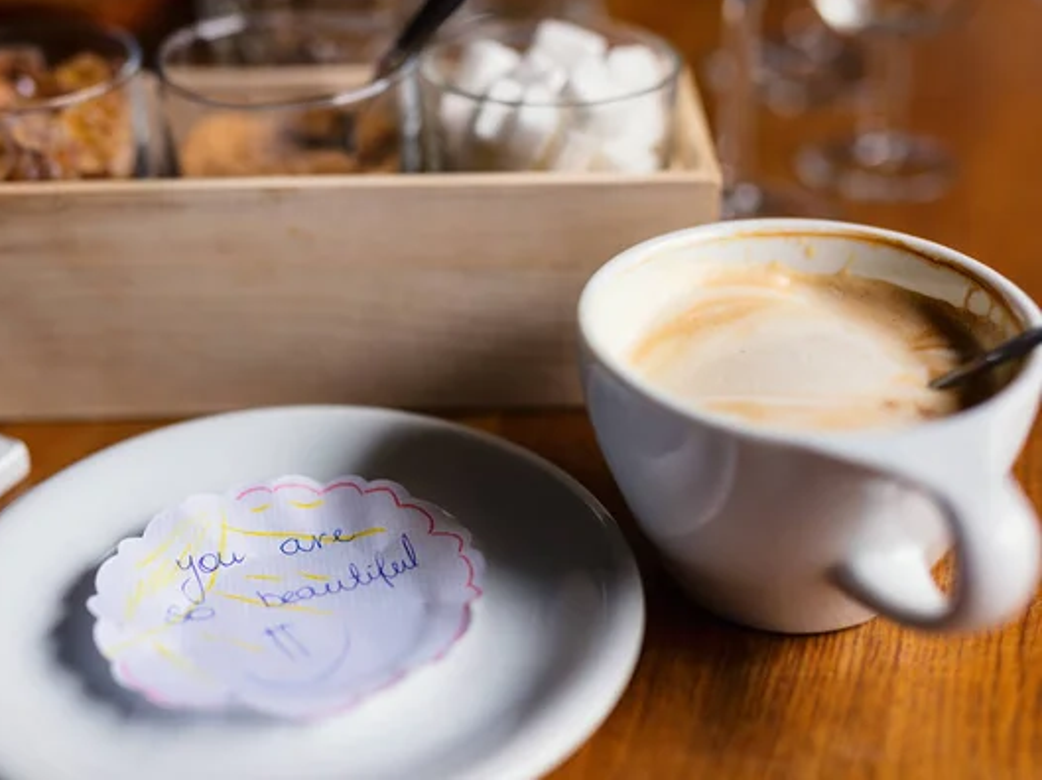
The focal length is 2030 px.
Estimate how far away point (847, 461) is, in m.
0.41
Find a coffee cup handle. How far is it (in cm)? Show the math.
Location: (977, 556)
Endpoints: (859, 601), (1039, 532)
Size in pixels = sqrt((1039 - 859)**2 + (601 - 532)**2) = 193 px
True size ~ 3.8 cm
Distance = focal length * true size / size in pixels = 2030 * 3.8 / 193 = 40.0 cm
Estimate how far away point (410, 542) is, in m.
0.48
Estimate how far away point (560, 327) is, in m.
0.55
